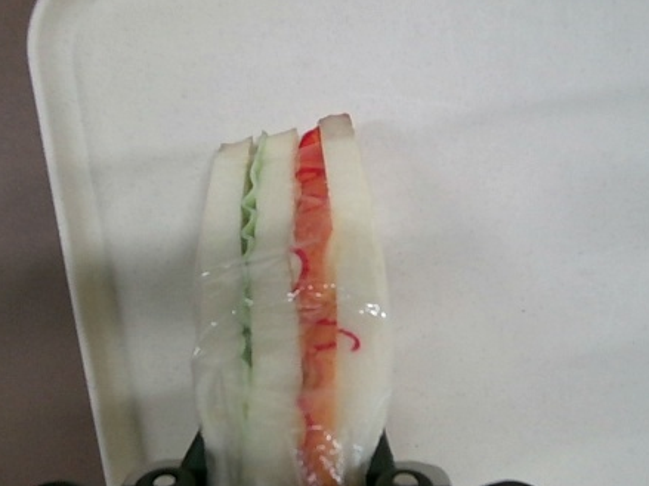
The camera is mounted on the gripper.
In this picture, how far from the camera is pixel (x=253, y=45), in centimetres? 20.7 cm
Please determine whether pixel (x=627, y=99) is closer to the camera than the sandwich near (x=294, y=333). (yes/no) No
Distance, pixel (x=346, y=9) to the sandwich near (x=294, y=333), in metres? 0.128 m
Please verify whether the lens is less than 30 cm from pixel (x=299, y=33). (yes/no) Yes
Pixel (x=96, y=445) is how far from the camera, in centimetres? 22.2 cm
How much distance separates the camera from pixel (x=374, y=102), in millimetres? 210 mm
